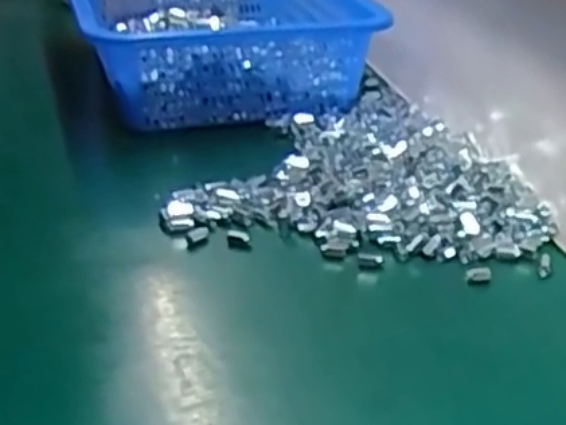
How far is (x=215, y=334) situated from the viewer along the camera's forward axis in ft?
2.231

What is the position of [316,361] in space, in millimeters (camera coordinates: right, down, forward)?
(25, 109, 630)

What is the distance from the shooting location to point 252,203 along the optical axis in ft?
2.775

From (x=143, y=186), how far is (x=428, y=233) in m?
0.312

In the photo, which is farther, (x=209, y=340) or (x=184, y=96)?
(x=184, y=96)

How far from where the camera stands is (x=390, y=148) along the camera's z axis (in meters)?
0.911

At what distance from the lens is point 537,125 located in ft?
2.972

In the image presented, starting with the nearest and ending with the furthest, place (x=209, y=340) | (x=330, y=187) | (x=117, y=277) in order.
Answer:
(x=209, y=340)
(x=117, y=277)
(x=330, y=187)

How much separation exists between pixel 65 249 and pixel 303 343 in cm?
26.4

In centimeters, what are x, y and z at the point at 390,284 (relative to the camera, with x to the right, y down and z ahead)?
(9.5, 6.3, 74.9)

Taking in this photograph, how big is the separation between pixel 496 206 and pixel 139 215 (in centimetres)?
34.6

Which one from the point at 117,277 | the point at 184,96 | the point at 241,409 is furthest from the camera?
the point at 184,96

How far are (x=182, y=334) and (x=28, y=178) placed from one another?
35.9 centimetres

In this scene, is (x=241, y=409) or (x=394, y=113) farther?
(x=394, y=113)

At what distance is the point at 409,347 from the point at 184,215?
0.274 meters

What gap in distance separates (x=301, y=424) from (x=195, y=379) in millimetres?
93

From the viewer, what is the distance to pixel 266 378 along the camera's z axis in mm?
624

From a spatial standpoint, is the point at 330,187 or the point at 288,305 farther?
the point at 330,187

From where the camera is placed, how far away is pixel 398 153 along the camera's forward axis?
35.55 inches

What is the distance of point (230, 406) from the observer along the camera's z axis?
0.604 meters

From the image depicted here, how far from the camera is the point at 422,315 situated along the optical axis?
690mm

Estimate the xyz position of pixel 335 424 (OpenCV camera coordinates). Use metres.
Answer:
(0.036, 0.144, 0.580)

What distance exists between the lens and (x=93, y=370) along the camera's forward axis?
64.2 cm
